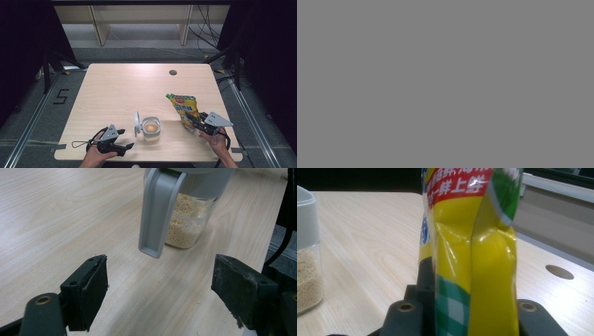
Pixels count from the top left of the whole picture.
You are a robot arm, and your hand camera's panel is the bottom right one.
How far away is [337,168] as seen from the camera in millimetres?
697

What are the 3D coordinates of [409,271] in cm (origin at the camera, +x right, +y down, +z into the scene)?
(-5.1, 2.7, 29.0)

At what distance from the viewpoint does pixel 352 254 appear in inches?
11.72

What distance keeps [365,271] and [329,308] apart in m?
0.076

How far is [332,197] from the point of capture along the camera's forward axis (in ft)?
1.702

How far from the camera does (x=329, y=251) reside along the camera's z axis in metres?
0.295

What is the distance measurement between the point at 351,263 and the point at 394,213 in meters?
0.254

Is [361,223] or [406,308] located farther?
[361,223]

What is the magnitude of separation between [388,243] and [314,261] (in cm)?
18.1

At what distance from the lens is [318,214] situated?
1.338 ft

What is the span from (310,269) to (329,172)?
64.0 centimetres

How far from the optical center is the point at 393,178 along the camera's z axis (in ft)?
2.854

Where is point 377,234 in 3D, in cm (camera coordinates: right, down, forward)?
(-12.3, -3.2, 37.9)

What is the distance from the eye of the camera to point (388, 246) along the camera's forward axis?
0.346 m

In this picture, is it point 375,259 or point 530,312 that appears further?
point 375,259

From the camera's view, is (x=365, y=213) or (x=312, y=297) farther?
(x=365, y=213)

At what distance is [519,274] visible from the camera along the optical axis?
1.158ft
